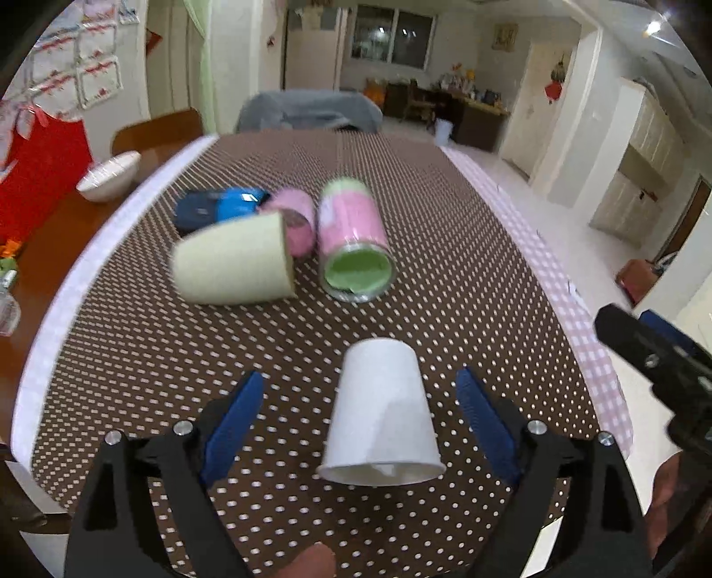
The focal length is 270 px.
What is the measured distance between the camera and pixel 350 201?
26.3 centimetres

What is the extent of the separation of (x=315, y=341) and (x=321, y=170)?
336 mm

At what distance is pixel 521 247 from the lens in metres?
0.368

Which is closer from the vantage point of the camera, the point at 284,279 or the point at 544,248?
the point at 284,279

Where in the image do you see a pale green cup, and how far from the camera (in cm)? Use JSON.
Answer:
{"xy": [232, 262], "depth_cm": 19.6}

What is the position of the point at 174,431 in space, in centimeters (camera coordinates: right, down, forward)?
(-5.7, 4.1, 6.3)

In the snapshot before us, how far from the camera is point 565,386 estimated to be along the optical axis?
215 millimetres

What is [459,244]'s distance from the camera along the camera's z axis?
0.341 metres

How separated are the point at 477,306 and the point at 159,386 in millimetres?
314

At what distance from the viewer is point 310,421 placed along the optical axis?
0.594 ft

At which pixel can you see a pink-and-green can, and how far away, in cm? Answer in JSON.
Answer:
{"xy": [356, 240], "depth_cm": 22.3}

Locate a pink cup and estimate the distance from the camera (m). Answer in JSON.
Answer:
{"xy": [293, 218], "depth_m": 0.245}

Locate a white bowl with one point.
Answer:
(109, 176)

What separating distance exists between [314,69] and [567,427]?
13.057ft

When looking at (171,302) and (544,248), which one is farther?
(544,248)

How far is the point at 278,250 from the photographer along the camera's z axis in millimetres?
197

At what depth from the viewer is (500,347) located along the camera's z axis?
244 millimetres

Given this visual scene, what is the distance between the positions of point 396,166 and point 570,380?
1.516 feet

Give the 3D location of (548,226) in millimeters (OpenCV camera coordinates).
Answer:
(1771, -668, 2071)

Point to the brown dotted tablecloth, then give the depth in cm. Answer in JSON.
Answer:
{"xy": [445, 266], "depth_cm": 30.8}

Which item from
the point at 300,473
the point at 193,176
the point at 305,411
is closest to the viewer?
the point at 300,473

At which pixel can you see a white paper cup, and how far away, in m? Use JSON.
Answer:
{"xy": [382, 413], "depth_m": 0.133}

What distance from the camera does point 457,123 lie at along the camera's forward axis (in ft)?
10.292
